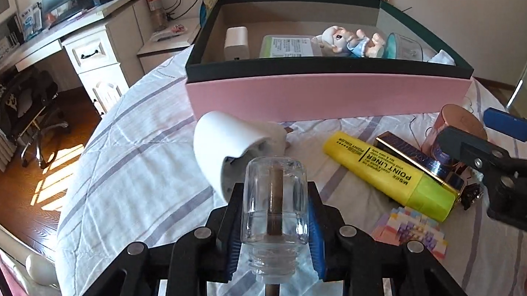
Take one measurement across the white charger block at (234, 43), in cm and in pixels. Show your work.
True size ≈ 2.2 cm
Edges: (224, 44), (248, 42)
Size in the image = √((248 − 224)² + (44 − 42)²) = 24 px
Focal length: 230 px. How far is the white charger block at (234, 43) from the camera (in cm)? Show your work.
Depth = focal length × true size ÷ size in the image = 230 × 2.2 ÷ 24 = 21.1 cm
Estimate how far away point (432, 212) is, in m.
0.104
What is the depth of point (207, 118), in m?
0.130
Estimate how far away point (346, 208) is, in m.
0.131
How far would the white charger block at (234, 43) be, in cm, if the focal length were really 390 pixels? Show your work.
Depth = focal length × true size ÷ size in the image = 390 × 2.2 ÷ 24 = 35.8 cm
